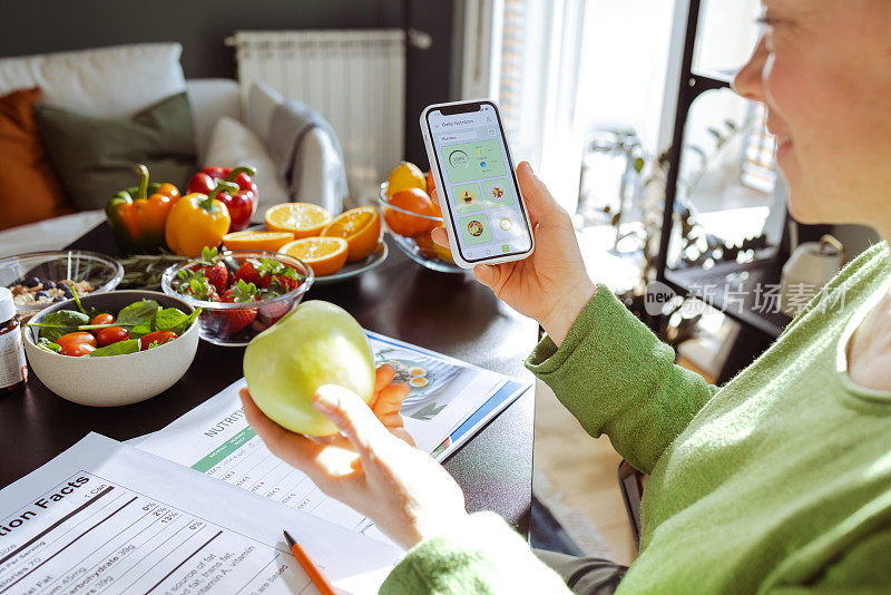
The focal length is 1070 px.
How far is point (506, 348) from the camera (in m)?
1.09
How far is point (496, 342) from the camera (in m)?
1.10
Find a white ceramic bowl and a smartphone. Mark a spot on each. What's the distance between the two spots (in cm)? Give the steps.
White ceramic bowl: pixel (114, 369), depth ≈ 92.3 cm
Smartphone: pixel (477, 182), depth ≈ 103.3 cm
Difference across the image ≈ 36.1 cm
Depth difference = 103.3 − 92.3 = 11.0 cm
Straight-line distance = √(difference across the image² + depth difference²) = √(36.1² + 11.0²) = 37.7 cm
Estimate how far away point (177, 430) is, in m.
0.93
